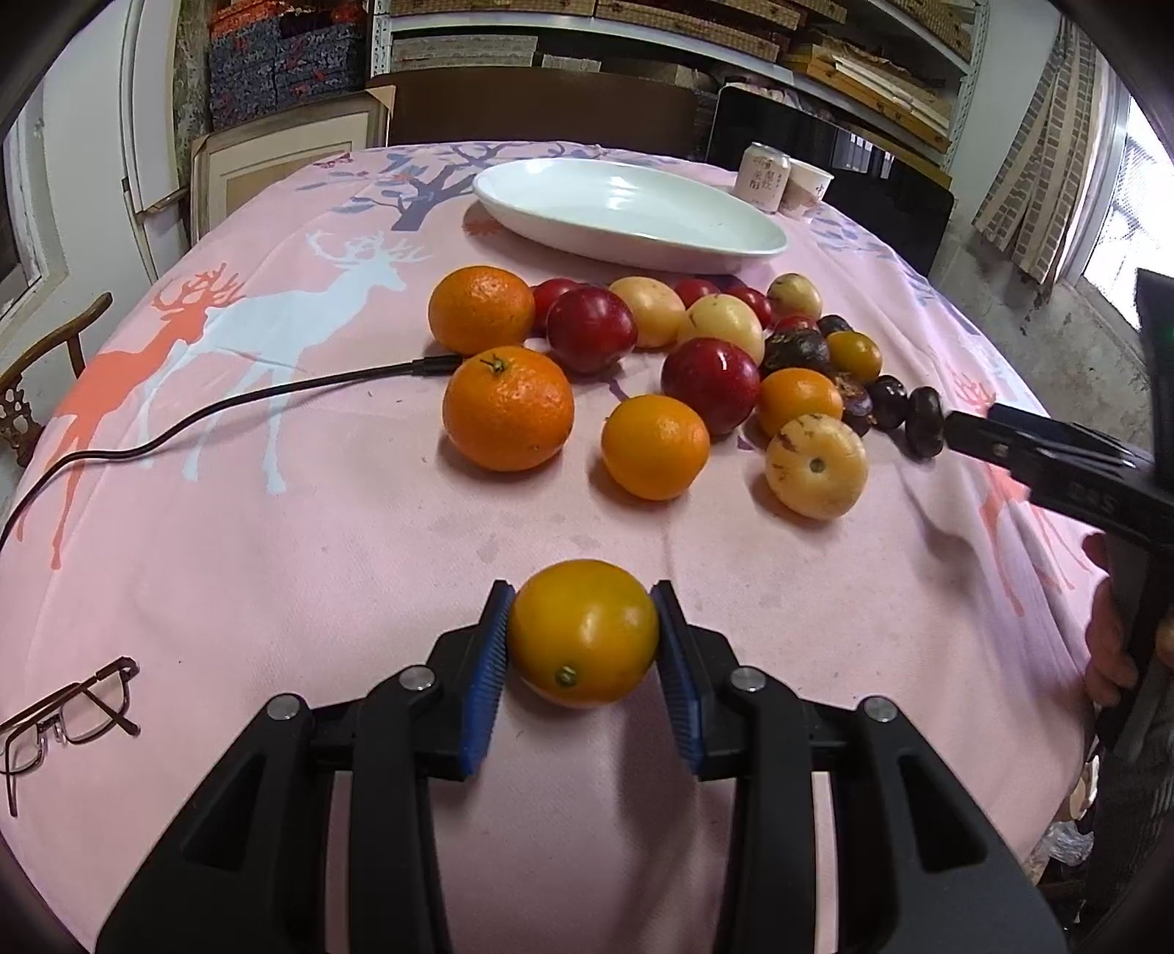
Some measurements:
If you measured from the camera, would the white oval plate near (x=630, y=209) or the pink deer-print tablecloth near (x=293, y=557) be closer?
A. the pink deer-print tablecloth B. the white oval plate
A

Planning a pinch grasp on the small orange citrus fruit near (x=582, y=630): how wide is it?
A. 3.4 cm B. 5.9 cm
A

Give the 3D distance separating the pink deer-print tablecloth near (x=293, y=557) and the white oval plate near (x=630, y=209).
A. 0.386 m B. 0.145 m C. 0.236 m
A

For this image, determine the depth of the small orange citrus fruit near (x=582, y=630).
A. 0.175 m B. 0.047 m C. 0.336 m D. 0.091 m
D

